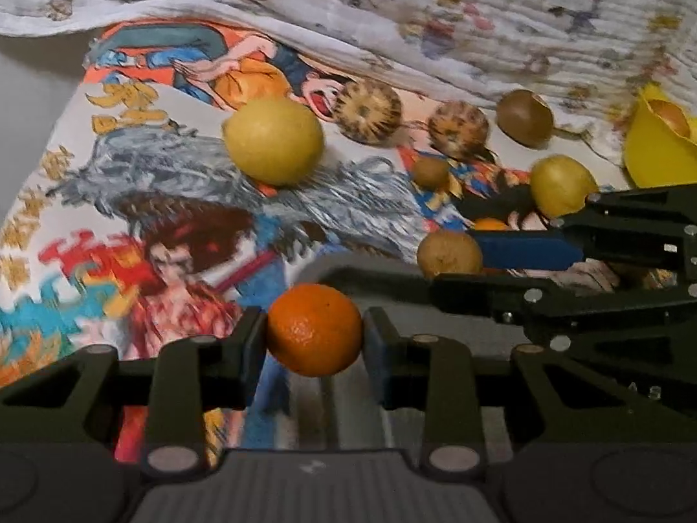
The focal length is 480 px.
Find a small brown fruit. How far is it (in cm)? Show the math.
Location: (458, 126)
Edge pixels: (428, 130), (488, 130)
Size in pixels = 488 - 428 = 60 px
Actual size: about 5.0 cm
Distance = focal length * actual size / size in pixels = 480 * 5.0 / 60 = 40.0 cm
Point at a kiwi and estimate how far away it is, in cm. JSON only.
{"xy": [523, 114], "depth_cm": 45.2}
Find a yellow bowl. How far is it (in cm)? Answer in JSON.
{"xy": [659, 158], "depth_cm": 41.8}
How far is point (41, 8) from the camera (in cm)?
38.4
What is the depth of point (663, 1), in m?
0.403
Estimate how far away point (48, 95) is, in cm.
48.0
